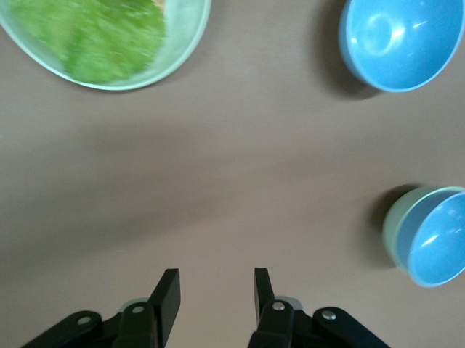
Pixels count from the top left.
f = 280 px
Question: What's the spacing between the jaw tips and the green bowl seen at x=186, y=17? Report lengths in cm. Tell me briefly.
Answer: About 26.5 centimeters from the green bowl seen at x=186, y=17.

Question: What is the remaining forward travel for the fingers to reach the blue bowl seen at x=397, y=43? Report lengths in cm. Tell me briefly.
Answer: 19.3 centimeters forward.

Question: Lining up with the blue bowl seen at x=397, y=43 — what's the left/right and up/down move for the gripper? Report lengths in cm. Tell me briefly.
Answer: Just 20.7 centimeters to the right and 20.9 centimeters up.

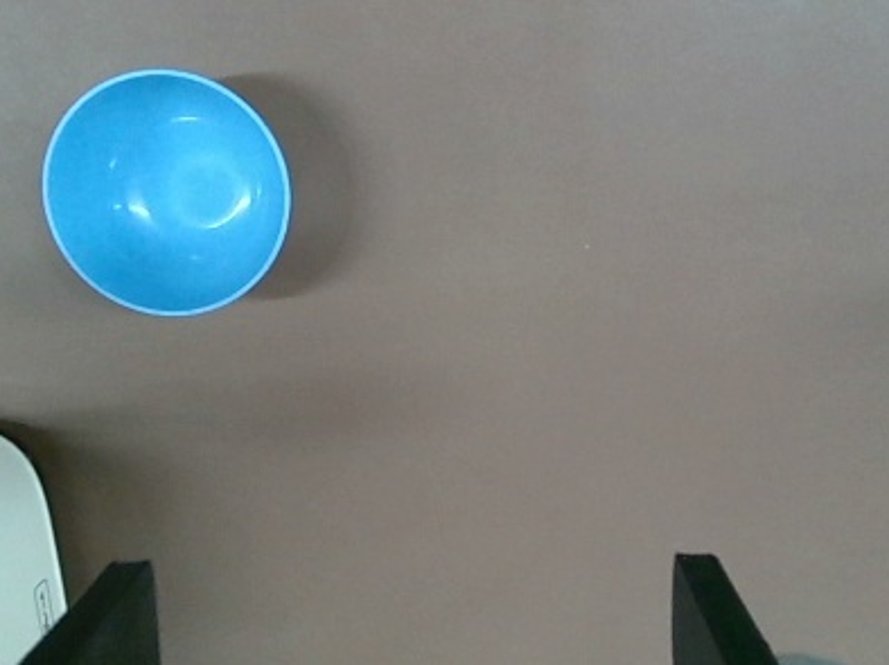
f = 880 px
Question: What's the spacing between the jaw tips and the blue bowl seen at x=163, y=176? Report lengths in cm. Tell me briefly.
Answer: About 40.3 centimeters from the blue bowl seen at x=163, y=176.

